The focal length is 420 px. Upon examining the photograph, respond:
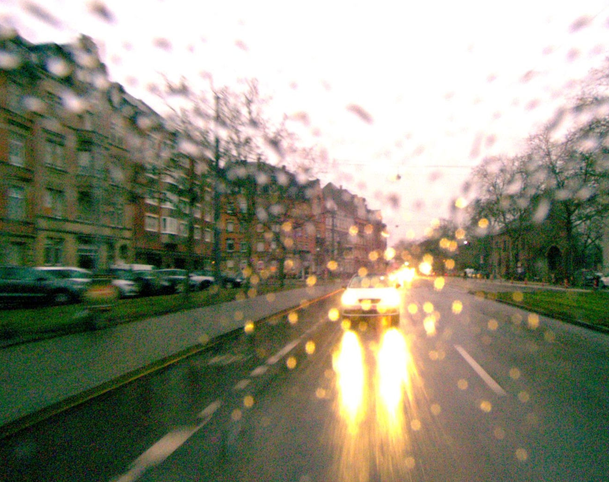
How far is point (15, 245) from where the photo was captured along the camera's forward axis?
30229 mm

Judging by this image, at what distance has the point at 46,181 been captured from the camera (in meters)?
32.8

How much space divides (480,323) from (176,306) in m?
10.4

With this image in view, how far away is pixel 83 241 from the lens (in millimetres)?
35564

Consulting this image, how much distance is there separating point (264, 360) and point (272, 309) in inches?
332

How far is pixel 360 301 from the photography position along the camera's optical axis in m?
12.4

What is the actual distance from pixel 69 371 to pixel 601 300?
18.9 m

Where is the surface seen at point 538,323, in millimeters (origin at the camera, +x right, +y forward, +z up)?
(6590, 11007, -2297)

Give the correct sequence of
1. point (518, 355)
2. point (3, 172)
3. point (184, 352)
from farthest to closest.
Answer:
point (3, 172) → point (184, 352) → point (518, 355)

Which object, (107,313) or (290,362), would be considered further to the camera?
(107,313)

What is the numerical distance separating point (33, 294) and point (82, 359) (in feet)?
28.6

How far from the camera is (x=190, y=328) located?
11.3 metres

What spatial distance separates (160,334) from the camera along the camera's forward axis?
404 inches

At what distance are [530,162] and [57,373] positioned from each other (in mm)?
47932

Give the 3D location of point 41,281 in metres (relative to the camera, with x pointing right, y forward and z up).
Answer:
(-8.49, 14.97, -1.40)

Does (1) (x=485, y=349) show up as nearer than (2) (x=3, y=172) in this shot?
Yes

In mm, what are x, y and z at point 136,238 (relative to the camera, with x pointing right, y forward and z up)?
(-15191, 41683, 3)

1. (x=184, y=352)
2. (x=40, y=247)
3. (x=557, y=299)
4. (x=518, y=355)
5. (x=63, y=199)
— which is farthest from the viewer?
(x=63, y=199)

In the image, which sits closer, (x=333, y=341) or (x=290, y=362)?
(x=290, y=362)

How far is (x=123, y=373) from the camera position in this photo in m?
6.82

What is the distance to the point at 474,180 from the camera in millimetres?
63394

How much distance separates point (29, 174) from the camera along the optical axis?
103 feet

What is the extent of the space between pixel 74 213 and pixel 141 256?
8.62m
